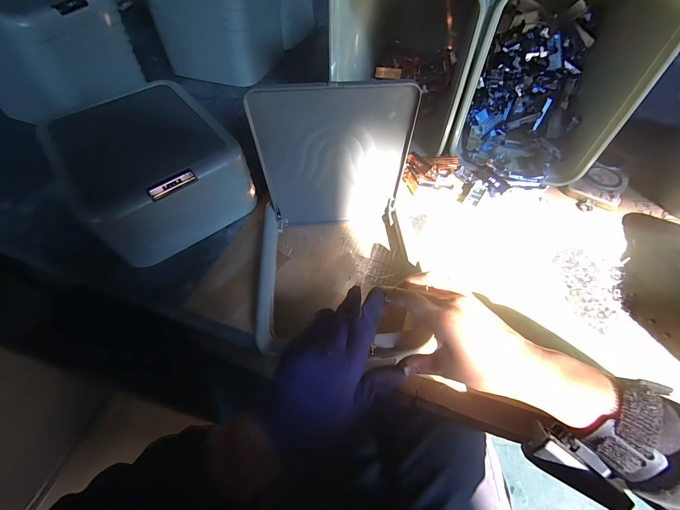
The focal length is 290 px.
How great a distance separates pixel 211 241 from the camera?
1.482 ft

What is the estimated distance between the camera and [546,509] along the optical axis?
2.749 ft

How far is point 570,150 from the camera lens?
0.509 meters

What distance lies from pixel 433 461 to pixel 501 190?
1.364ft

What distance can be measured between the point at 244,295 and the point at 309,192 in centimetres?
16.7

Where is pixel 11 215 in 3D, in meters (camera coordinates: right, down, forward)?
(-0.540, -0.064, 0.476)

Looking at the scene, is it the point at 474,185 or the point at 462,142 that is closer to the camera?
the point at 474,185

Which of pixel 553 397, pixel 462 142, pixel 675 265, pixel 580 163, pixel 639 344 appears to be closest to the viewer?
pixel 553 397

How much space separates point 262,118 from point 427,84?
0.530m

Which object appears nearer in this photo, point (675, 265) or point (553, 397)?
point (553, 397)

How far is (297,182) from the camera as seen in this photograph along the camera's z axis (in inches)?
15.36

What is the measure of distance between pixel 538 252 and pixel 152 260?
1.827 ft

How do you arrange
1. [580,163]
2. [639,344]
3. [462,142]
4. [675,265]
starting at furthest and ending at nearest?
[462,142], [580,163], [675,265], [639,344]

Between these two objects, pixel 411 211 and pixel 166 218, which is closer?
pixel 166 218

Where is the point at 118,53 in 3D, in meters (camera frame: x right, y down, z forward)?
(-0.457, -0.416, 0.598)

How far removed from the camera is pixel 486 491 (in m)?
0.354

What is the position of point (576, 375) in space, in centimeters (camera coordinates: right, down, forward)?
(18.8, 9.6, 23.1)

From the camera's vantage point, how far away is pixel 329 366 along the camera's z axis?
27.0cm

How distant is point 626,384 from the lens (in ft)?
0.726

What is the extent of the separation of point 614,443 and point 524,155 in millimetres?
470

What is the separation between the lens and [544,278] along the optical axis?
39.2 cm

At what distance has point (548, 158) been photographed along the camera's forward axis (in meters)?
0.519

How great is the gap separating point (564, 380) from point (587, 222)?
33.6 centimetres
